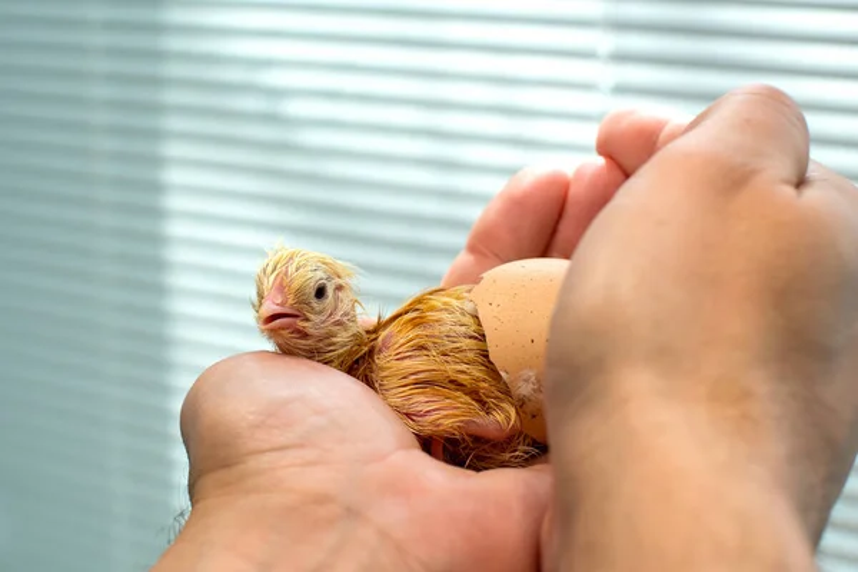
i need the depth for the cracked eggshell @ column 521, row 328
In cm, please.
About 33.9 cm from the camera.
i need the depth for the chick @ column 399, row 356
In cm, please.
About 35.7 cm from the camera.
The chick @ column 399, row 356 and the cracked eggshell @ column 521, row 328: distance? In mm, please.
That's roughly 35 mm.
